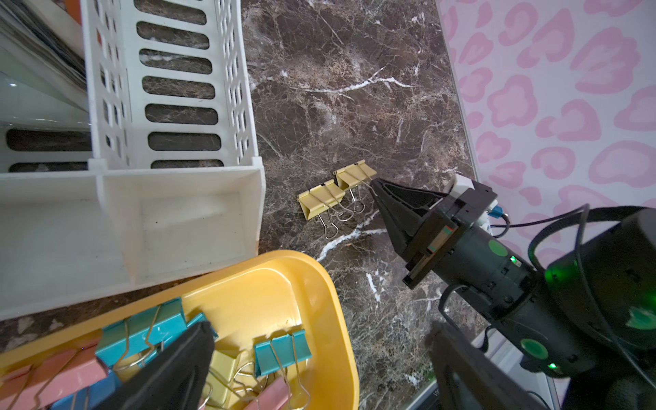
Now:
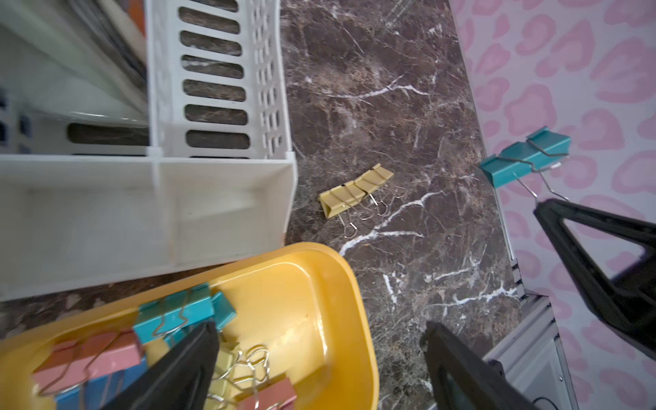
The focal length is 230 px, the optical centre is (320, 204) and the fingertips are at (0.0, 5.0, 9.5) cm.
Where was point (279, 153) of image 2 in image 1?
[248, 157]
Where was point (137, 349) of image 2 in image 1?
[103, 369]
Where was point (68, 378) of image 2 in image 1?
[18, 408]
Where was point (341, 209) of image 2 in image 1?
[321, 209]
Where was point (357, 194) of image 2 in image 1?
[337, 193]
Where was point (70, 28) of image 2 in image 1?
out of view
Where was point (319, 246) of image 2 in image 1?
[295, 253]
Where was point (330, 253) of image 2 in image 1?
[307, 260]
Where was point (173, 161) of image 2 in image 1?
[120, 174]
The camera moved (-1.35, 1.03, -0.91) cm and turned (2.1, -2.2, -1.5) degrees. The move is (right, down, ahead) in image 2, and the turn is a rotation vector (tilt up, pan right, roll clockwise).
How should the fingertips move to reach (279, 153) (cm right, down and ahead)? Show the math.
In image 1: (248, 157)
Lens distortion: small
Without the rotation = (248, 157) rotated by (-2.1, 2.2, 1.5) degrees = (259, 164)
Disparity in x = 259 - 279 = -20 px
Pixels from centre = 259 - 320 = -61 px
Depth = (focal length * move right - pixels from centre * move ahead) / disparity = (230 * (-1.35) - (-61) * (-0.91)) / (-20) = (-310.5 - 55.51) / (-20) = -366.01 / (-20) = 18.3 cm
Right of the camera: about -3.2 cm
Down from the camera: about -3.8 cm
Offset = (right, down, depth) - fingertips = (-3.2, -3.8, 18.3) - (0.0, 5.0, 9.5) = (-3.2, -8.8, 8.8) cm
Between the fingers? no
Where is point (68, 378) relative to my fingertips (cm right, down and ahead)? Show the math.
In image 1: (18, 408)
Lens distortion: small
Without the rotation = (18, 408) rotated by (-2.1, 2.2, 1.5) degrees = (27, 405)
Disparity in x = 27 - 68 = -41 px
Pixels from centre = 27 - 320 = -293 px
Depth = (focal length * move right - pixels from centre * move ahead) / disparity = (230 * (-1.35) - (-293) * (-0.91)) / (-41) = (-310.5 - 266.63) / (-41) = -577.13 / (-41) = 14.1 cm
Right of the camera: about -15.5 cm
Down from the camera: about 10.1 cm
Offset = (right, down, depth) - fingertips = (-15.5, 10.1, 14.1) - (0.0, 5.0, 9.5) = (-15.5, 5.1, 4.6) cm
Between the fingers? no
